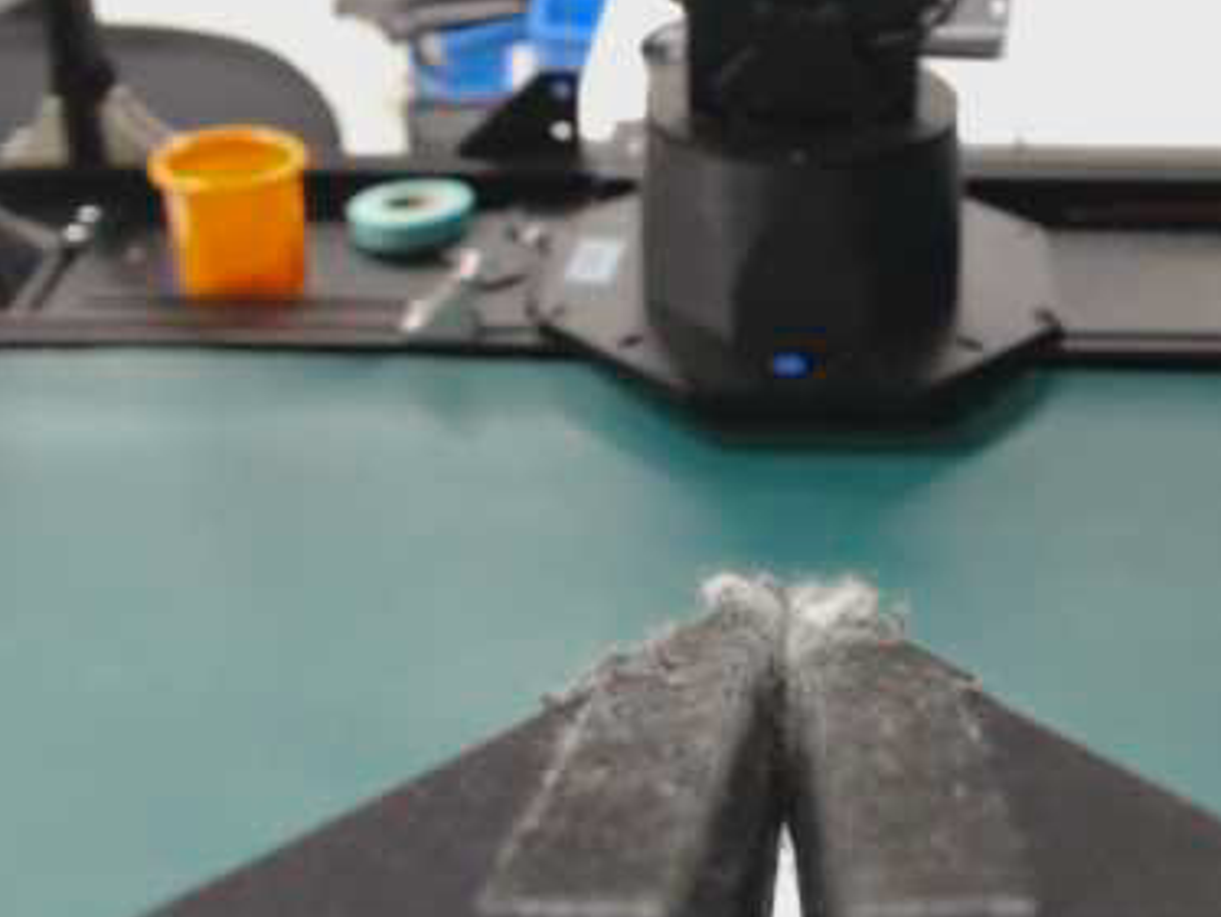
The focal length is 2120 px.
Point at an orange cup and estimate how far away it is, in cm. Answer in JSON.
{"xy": [226, 177], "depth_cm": 88.3}
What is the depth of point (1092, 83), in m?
1.135
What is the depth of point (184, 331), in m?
0.829
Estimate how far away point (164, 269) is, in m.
0.879
